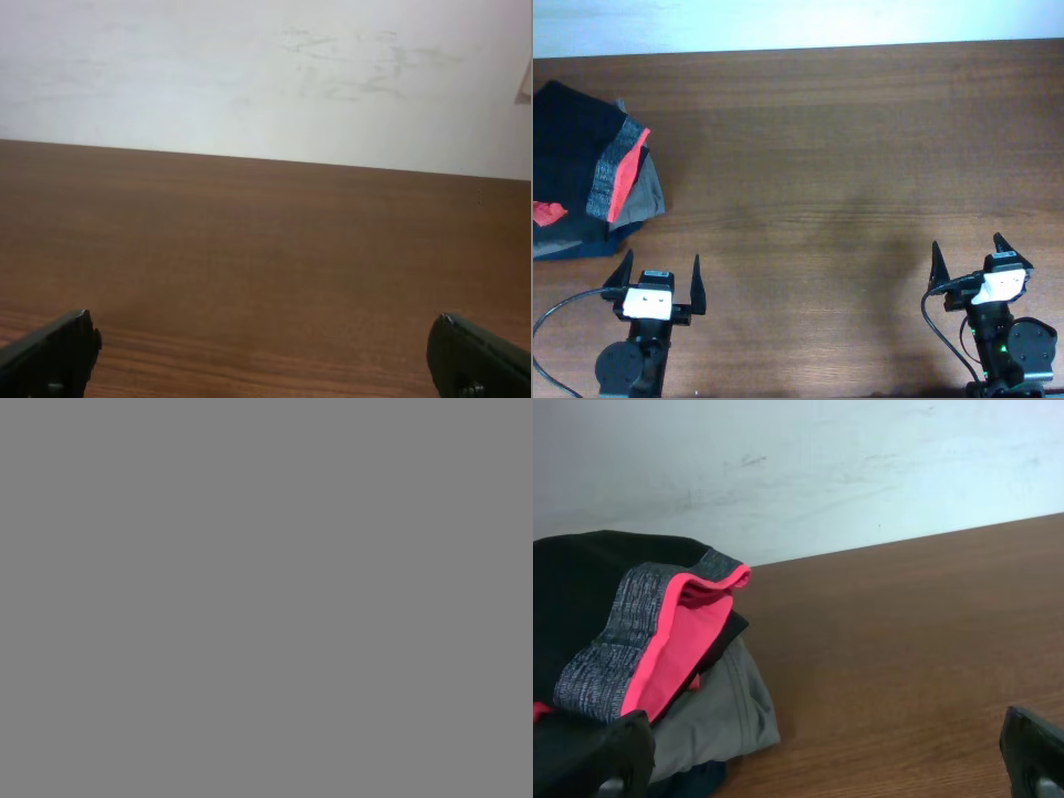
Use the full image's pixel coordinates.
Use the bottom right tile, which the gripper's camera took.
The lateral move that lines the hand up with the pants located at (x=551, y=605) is 18 cm to the left.
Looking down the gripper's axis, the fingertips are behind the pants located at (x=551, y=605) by 13 cm.
